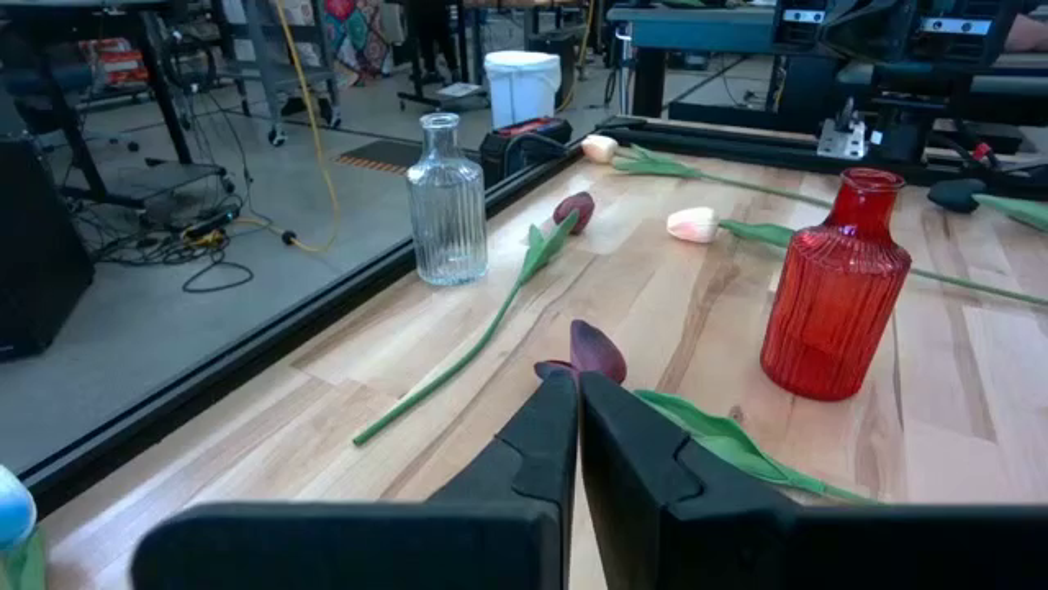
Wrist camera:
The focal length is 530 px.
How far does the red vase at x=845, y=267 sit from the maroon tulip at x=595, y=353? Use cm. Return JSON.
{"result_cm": 13.9}
